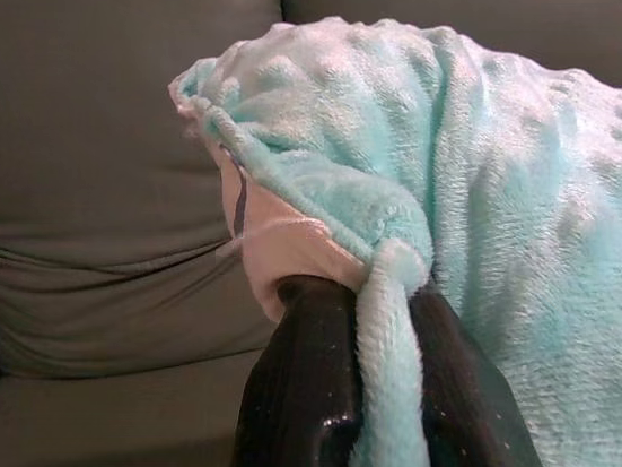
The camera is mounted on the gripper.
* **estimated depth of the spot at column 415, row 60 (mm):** 128
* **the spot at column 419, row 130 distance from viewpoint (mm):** 117
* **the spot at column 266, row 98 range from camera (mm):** 128
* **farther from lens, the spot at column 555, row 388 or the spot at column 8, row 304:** spot at column 8, row 304
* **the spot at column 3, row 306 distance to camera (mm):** 678
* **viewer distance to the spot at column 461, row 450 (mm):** 55
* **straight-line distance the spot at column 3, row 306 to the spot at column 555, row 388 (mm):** 773
